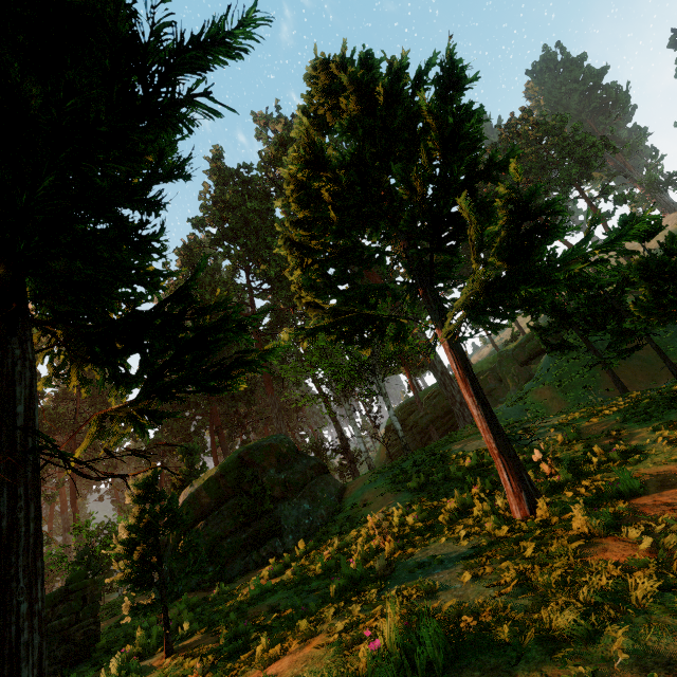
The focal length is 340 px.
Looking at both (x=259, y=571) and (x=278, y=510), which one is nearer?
(x=259, y=571)

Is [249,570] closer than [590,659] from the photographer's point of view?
No

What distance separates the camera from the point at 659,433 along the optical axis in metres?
9.12

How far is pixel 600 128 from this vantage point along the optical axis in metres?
74.6

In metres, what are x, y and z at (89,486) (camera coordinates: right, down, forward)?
(-41.63, 24.66, 56.56)

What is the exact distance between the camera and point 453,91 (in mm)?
7340

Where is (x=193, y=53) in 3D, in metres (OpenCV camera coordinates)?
(-0.51, -1.00, 1.19)

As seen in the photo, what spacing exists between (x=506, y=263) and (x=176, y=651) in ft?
32.0

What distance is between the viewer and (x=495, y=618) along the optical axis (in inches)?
119

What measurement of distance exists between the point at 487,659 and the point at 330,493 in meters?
14.0

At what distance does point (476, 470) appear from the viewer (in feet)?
38.9

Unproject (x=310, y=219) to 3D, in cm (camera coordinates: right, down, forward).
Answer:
(-70, -298, 848)

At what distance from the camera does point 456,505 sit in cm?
855

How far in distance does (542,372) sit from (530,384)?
1325mm

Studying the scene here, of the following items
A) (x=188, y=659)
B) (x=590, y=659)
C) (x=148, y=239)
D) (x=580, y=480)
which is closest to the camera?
(x=148, y=239)

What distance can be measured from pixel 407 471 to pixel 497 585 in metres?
11.3

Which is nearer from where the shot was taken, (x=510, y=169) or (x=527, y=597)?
(x=527, y=597)

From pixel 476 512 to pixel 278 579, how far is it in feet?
21.1

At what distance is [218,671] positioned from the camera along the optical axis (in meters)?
4.72

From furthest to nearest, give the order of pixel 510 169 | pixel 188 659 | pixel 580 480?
pixel 580 480 > pixel 188 659 > pixel 510 169

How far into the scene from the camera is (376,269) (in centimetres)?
4456

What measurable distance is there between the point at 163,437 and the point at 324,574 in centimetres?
3692

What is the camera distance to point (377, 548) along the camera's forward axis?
802cm
